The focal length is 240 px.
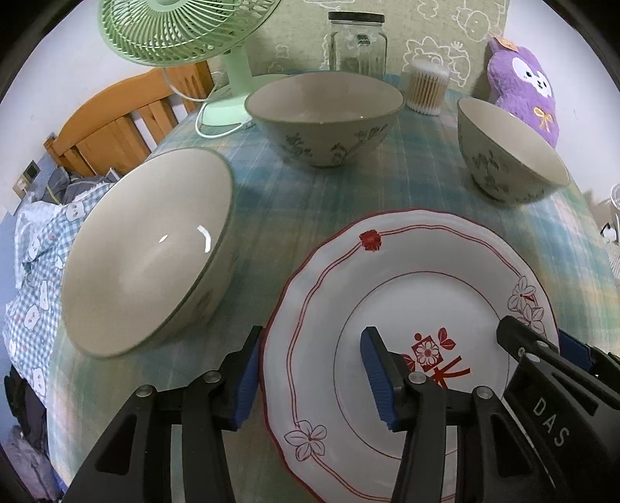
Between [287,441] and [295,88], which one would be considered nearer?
[287,441]

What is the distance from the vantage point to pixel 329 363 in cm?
11.2

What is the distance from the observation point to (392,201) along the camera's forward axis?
177 mm

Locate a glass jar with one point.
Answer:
[357,42]

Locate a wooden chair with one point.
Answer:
[116,124]

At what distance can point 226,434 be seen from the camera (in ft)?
0.36

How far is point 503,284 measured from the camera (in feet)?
0.37

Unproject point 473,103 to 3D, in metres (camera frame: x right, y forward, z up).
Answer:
(0.157, 0.149, 0.162)

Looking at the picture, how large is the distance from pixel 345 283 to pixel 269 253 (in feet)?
0.20

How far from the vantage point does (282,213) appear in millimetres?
177

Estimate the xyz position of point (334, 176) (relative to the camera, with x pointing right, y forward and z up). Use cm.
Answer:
(1.9, 19.3, 8.0)

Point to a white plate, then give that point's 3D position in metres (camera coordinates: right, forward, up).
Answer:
[426, 279], at (0.070, 0.134, -0.006)

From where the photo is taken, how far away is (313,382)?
4.01 inches

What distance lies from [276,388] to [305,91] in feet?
0.77

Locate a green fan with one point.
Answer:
(181,23)

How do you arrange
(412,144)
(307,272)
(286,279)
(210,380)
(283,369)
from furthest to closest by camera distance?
(412,144) > (286,279) > (307,272) > (283,369) > (210,380)

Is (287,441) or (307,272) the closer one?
(287,441)

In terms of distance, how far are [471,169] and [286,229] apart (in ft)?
0.56

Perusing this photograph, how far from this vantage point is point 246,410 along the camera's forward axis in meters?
0.07

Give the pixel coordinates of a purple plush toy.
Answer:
[522,89]

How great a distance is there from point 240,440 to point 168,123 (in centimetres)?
64.3

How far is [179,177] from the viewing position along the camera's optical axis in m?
0.12
